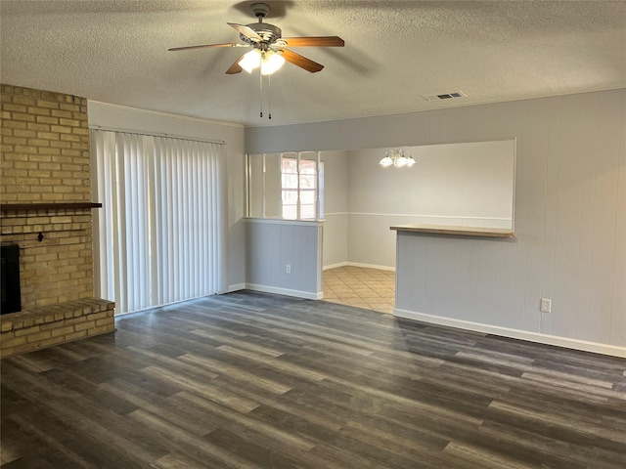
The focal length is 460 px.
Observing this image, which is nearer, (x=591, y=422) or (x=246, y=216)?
(x=591, y=422)

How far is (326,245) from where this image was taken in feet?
28.1

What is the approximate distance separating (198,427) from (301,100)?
3196 mm

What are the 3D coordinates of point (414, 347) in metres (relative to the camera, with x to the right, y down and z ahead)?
(0.92, 1.03, 4.16)

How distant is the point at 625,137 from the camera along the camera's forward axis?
388 centimetres

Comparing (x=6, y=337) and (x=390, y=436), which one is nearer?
(x=390, y=436)

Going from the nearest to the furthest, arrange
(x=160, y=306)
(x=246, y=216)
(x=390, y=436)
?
(x=390, y=436) < (x=160, y=306) < (x=246, y=216)

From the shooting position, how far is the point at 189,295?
5945mm

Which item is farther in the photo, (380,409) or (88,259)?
(88,259)

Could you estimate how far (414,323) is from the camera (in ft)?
16.2

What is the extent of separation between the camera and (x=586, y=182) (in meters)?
4.08

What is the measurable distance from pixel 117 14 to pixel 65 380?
2.55 meters

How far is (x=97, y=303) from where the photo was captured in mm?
4508

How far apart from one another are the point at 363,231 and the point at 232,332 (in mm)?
4690

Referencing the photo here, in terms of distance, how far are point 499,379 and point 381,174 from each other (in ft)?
18.2

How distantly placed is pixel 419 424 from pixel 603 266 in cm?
246

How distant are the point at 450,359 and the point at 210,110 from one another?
12.1 ft

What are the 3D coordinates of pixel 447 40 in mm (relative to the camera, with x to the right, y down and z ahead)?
(845, -1220, 2883)

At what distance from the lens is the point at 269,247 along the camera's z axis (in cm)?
649

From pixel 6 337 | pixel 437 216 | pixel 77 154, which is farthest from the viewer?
pixel 437 216

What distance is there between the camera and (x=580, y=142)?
409 centimetres

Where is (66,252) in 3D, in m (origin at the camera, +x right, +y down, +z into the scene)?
(-2.41, 0.18, 4.48)

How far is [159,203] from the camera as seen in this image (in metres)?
5.48
